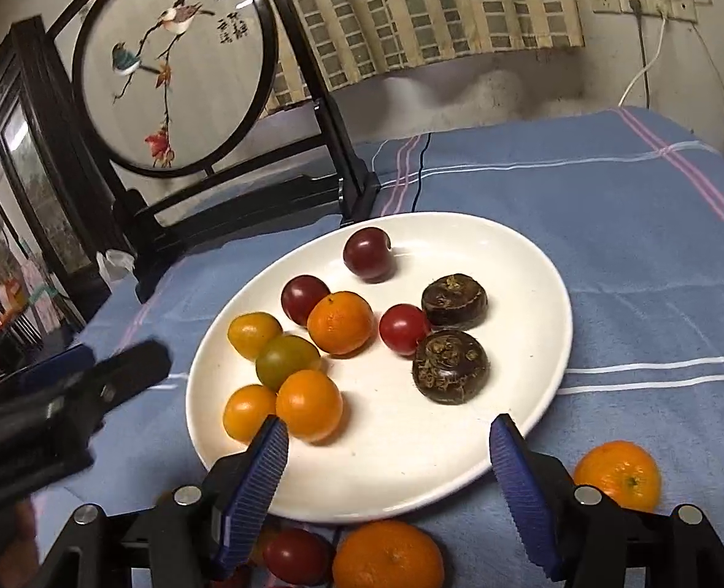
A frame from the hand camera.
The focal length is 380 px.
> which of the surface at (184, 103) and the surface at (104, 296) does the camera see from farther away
the surface at (104, 296)
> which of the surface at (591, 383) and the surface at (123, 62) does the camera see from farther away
the surface at (123, 62)
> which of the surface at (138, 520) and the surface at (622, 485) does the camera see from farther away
the surface at (622, 485)
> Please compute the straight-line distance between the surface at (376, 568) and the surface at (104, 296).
about 182.7cm
